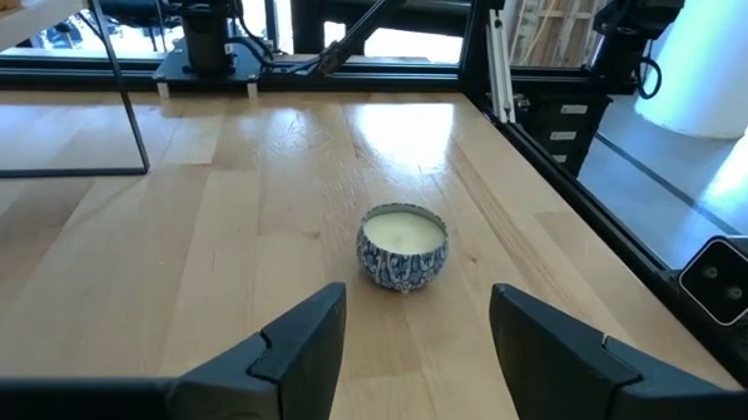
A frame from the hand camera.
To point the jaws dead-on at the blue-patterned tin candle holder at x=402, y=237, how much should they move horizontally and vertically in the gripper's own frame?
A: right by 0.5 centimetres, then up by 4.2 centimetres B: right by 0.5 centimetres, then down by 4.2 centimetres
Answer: B
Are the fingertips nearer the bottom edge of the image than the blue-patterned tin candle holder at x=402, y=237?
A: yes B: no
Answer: A
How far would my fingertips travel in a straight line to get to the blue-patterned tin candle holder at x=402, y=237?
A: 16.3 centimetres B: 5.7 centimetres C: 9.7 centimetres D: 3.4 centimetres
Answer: A
